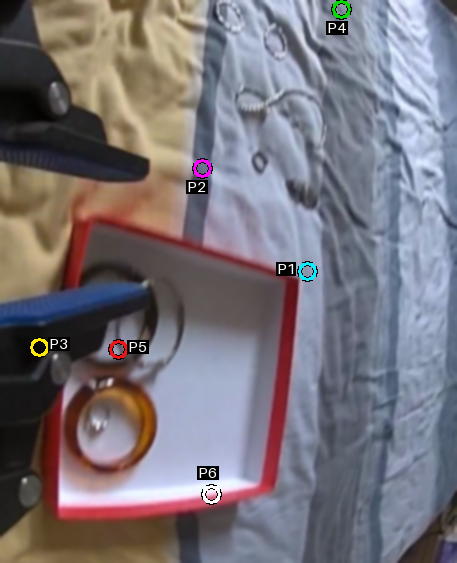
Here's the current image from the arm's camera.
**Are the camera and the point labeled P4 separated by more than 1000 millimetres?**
no

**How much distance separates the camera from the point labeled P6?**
around 324 millimetres

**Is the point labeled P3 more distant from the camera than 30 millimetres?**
yes

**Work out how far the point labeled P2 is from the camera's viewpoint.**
around 351 millimetres

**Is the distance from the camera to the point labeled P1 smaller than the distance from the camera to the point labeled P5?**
no

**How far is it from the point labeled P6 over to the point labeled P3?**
around 299 millimetres

